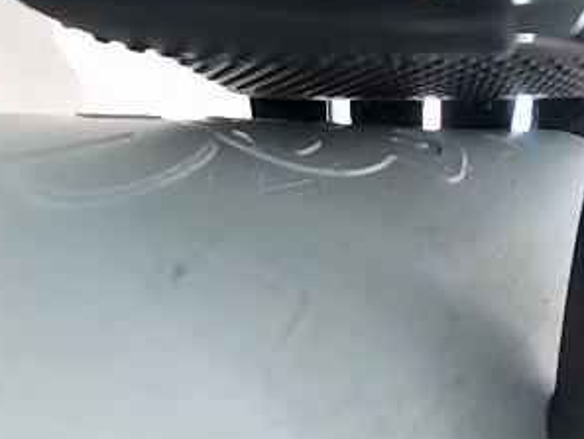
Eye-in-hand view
### I'd like to know the distance between the spot at (238,410) and the spot at (213,343). Report lengths in m. Leave out the unit.
0.008

### Give me the direct distance from the spot at (463,260) to the spot at (415,420). Report lengths in m. Leave out the unit.
0.022

### Checking: how far is the spot at (217,335) from the spot at (254,160)? Report lengths in m. Leave out the unit.
0.024

### the spot at (254,160) further than 0.06 metres from cam
yep

### Quick one: depth of the spot at (217,335)? Report lengths in m. Leave out the unit.
0.068

### what is distance of the spot at (213,343) to the camera
Report lengths in m. Leave out the unit.
0.068

